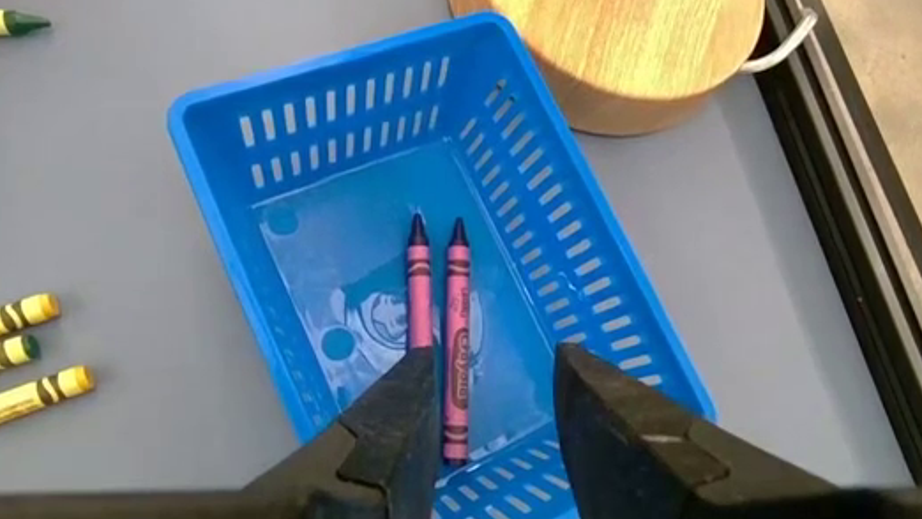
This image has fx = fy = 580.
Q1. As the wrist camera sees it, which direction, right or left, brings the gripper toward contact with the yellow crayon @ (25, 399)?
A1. left

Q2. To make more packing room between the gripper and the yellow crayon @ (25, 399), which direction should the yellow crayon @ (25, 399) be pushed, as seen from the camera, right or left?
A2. left

